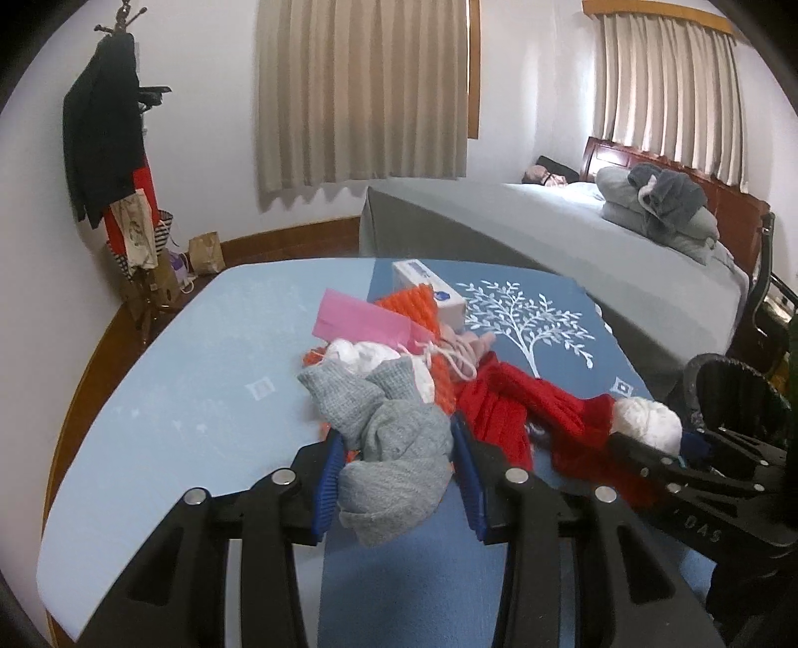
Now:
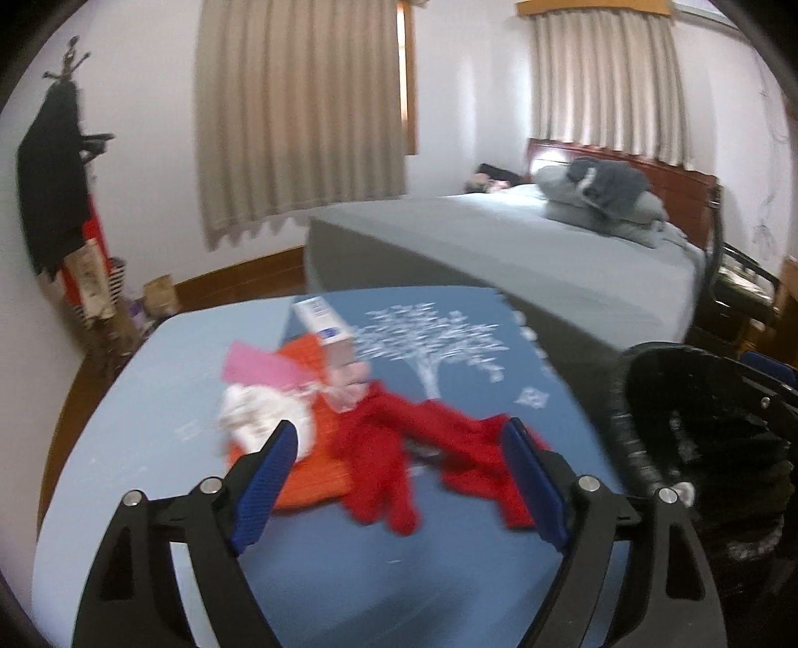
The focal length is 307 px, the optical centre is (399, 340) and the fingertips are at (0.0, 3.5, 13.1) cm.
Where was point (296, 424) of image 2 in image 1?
[419, 388]
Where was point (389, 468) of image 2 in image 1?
[516, 442]
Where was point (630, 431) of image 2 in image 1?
[704, 433]
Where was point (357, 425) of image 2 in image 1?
[482, 394]
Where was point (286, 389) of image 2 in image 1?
[401, 348]
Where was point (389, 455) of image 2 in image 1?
[517, 428]
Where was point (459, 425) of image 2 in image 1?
[568, 406]
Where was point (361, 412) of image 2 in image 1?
[483, 381]
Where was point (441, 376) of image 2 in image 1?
[536, 357]
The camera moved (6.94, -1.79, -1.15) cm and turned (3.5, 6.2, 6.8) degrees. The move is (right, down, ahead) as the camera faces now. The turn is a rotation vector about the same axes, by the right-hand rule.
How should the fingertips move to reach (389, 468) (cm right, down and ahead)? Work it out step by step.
Match in image 1: (516, 442)
Lens distortion: too large to triangulate
Estimated depth ≈ 19.5 cm
Right of the camera ≈ -0.7 cm
Down from the camera ≈ 8.6 cm
Offset = (right, down, depth) - fingertips = (-0.7, 8.6, 19.5) - (0.0, 3.5, 13.1) = (-0.7, 5.1, 6.4) cm
Between the fingers? no
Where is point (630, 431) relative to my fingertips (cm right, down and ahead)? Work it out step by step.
Match in image 1: (704, 433)
Lens distortion: too large to triangulate
Estimated depth ≈ 20.1 cm
Right of the camera ≈ 20.1 cm
Down from the camera ≈ 7.9 cm
Offset = (right, down, depth) - fingertips = (20.1, 7.9, 20.1) - (0.0, 3.5, 13.1) = (20.1, 4.4, 7.0) cm
Between the fingers? no
